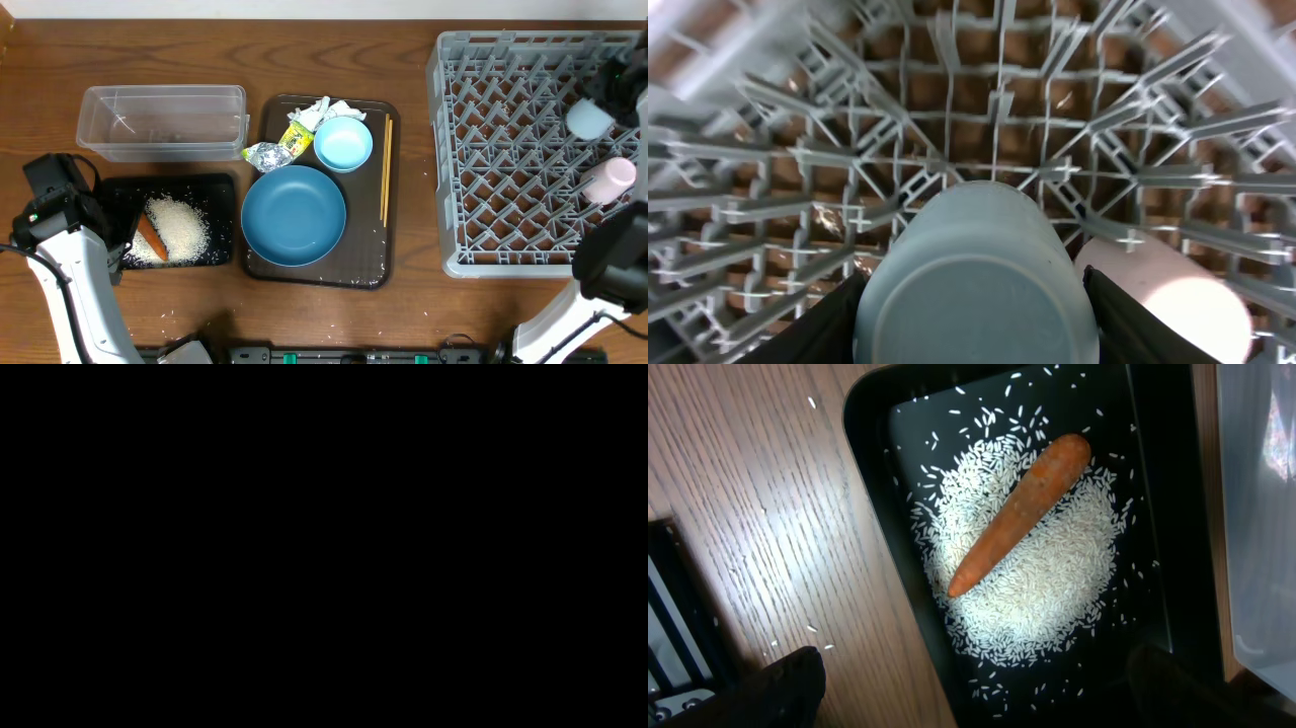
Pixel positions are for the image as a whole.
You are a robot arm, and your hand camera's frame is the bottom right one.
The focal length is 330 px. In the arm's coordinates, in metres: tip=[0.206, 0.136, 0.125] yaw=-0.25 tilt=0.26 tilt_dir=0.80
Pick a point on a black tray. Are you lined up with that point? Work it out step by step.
Black tray: pixel (1155, 515)
Spot straight below the gripper: (946, 551)
Gap right in the image ~ 0.149 m
Gap up in the image ~ 0.024 m
Image right, in the arm's axes = (cos(yaw), sin(yaw)) = (cos(-0.25), sin(-0.25)) = (0.969, -0.247)
Image up, in the arm's axes = (-sin(yaw), cos(yaw)) = (0.247, 0.969)
Move = gap right * image right + gap up * image up = 0.149 * (0.969, -0.247) + 0.024 * (0.247, 0.969) = (0.150, -0.014) m
New position = tip + move = (0.206, 0.136) + (0.150, -0.014) = (0.356, 0.122) m
Distance to move = sqrt(0.150**2 + (-0.014)**2) = 0.151 m
Lined up (within 0.02 m)? 0.151 >= 0.02, so no
